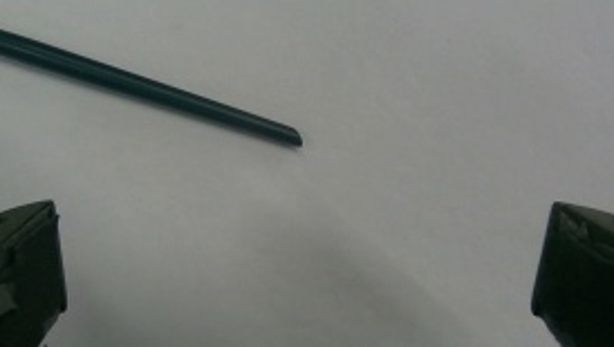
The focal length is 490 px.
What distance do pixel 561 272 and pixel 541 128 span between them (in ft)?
0.293

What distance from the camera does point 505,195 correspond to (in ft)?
0.521

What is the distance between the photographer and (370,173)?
15.5cm

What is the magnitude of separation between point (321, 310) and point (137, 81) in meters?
0.090

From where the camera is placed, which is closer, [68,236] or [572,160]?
[68,236]

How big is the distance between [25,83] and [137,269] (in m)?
0.070

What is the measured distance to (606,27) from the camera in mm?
175

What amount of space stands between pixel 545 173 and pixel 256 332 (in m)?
0.103

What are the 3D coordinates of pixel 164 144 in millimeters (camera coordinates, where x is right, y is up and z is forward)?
(-45, 9, 149)

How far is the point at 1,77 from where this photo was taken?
0.146 meters

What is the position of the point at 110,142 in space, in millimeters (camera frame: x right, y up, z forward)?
(-61, 10, 147)

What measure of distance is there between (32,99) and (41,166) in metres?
0.022

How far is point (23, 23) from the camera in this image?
0.493 feet

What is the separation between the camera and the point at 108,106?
0.488 ft

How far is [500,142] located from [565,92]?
28 millimetres

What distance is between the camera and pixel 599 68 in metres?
0.171

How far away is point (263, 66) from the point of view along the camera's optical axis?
0.157 m

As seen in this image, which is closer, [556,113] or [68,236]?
[68,236]

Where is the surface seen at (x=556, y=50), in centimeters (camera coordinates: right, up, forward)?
(8.1, 4.0, 17.1)

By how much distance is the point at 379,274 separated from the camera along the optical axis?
0.149 meters
